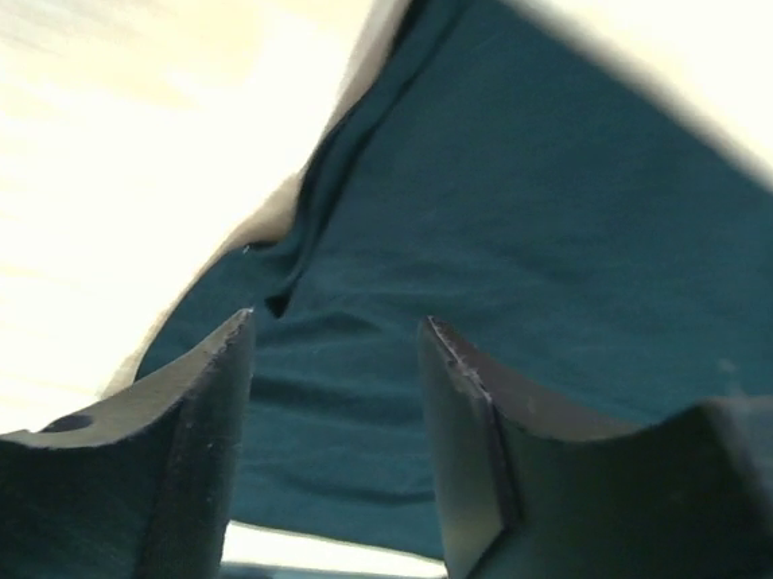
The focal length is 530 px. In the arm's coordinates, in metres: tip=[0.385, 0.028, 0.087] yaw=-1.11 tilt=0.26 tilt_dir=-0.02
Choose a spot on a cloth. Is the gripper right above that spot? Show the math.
Cloth: pixel (501, 191)
Going straight down, the gripper lands at: (317, 190)
Offset right in the image ≈ 0.076 m
Offset up in the image ≈ -0.004 m
Image right, in the arm's axes = (cos(yaw), sin(yaw)) = (cos(-1.11), sin(-1.11)) = (0.445, -0.896)
Image up, in the arm's axes = (-sin(yaw), cos(yaw)) = (0.896, 0.445)
Move = offset right × image right + offset up × image up = 0.076 × (0.445, -0.896) + (-0.004) × (0.896, 0.445) = (0.030, -0.070) m
Goal = tip + move = (0.385, 0.028) + (0.030, -0.070) = (0.415, -0.042) m
Length of the move = √(0.030² + (-0.070)²) = 0.076 m
Lined up (within 0.02 m)? 0.076 ≥ 0.02, so no
